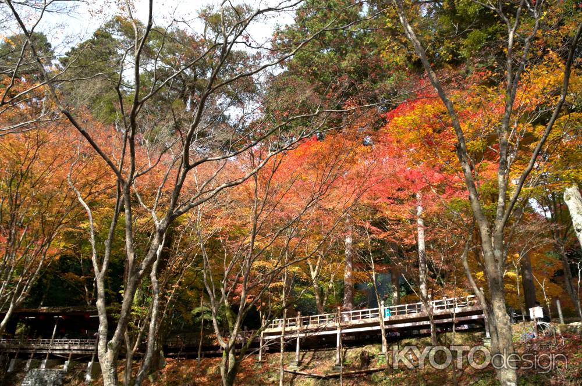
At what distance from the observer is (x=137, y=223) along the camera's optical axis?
38.9 feet

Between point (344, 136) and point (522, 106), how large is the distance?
331 centimetres

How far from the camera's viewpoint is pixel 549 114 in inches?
423

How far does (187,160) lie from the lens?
3.74 m

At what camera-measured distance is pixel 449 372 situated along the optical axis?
1125cm

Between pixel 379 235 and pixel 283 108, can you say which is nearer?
pixel 283 108

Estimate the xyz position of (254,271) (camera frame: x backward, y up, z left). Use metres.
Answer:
(-14.31, -2.98, 1.40)

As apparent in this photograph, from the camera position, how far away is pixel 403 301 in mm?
21719

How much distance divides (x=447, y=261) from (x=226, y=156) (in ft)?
40.9

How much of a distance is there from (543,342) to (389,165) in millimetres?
6769

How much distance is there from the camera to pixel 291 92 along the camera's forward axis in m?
6.80

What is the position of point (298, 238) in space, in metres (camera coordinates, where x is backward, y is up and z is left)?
(-11.02, -1.33, -0.23)

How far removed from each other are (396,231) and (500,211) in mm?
9800

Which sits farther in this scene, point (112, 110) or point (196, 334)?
point (196, 334)

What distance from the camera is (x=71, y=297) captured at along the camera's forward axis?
20844 millimetres

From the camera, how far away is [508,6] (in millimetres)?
9820

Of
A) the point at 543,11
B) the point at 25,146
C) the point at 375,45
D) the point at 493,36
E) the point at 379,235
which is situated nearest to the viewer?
the point at 543,11

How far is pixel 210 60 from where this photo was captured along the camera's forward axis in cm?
539

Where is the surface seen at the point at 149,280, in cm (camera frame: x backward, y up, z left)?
(-1627, -377, 609)

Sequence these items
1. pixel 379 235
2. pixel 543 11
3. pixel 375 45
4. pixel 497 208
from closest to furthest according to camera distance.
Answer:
1. pixel 497 208
2. pixel 543 11
3. pixel 379 235
4. pixel 375 45

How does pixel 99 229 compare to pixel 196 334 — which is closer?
pixel 99 229

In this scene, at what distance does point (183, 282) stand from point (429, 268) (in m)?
12.3

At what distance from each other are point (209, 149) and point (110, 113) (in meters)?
8.43
